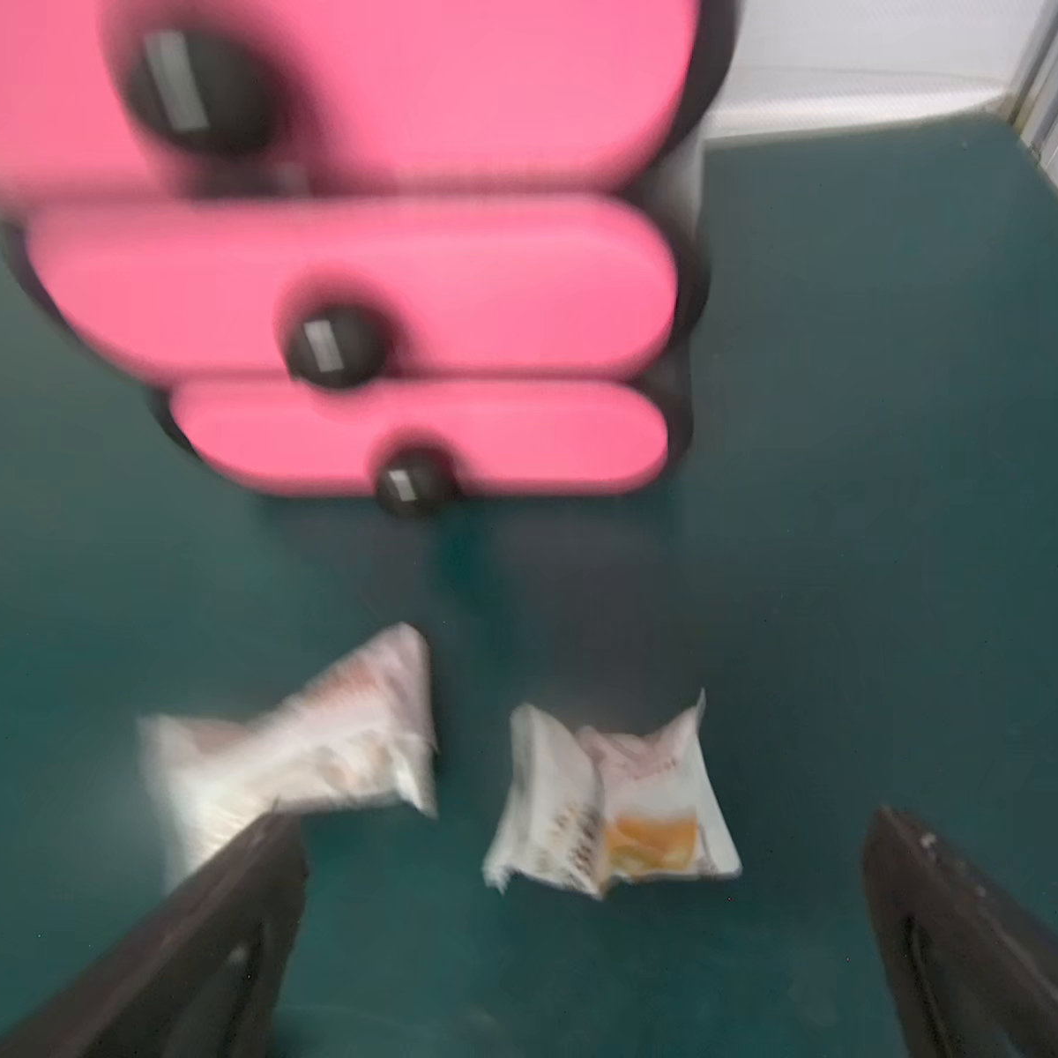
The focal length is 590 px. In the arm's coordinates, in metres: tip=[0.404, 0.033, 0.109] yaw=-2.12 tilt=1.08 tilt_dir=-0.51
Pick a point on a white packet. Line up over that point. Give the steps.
White packet: pixel (610, 805)
Where the gripper would land: (588, 909)
Error right in the picture ~ 0.008 m
Error up in the picture ~ 0.024 m
Picture right, in the arm's axes = (cos(yaw), sin(yaw)) = (cos(-2.12), sin(-2.12)) = (-0.522, -0.853)
Picture up, in the arm's axes = (-sin(yaw), cos(yaw)) = (0.853, -0.522)
Move = error right * picture right + error up * picture up = 0.008 * (-0.522, -0.853) + 0.024 * (0.853, -0.522) = (0.016, -0.019) m
New position = tip + move = (0.404, 0.033) + (0.016, -0.019) = (0.420, 0.014) m
Length of the move = sqrt(0.016**2 + (-0.019)**2) = 0.025 m
Lined up before moving (within 0.02 m)? 0.025 >= 0.02, so no
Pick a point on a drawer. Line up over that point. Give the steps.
Drawer: pixel (350, 285)
Where the gripper would land: (588, 909)
Error right in the picture ~ -0.061 m
Error up in the picture ~ 0.130 m
Picture right, in the arm's axes = (cos(yaw), sin(yaw)) = (cos(-2.12), sin(-2.12)) = (-0.522, -0.853)
Picture up, in the arm's axes = (-sin(yaw), cos(yaw)) = (0.853, -0.522)
Move = error right * picture right + error up * picture up = -0.061 * (-0.522, -0.853) + 0.130 * (0.853, -0.522) = (0.143, -0.016) m
New position = tip + move = (0.404, 0.033) + (0.143, -0.016) = (0.547, 0.017) m
Length of the move = sqrt(0.143**2 + (-0.016)**2) = 0.144 m
Lined up before moving (within 0.02 m)? 0.144 >= 0.02, so no
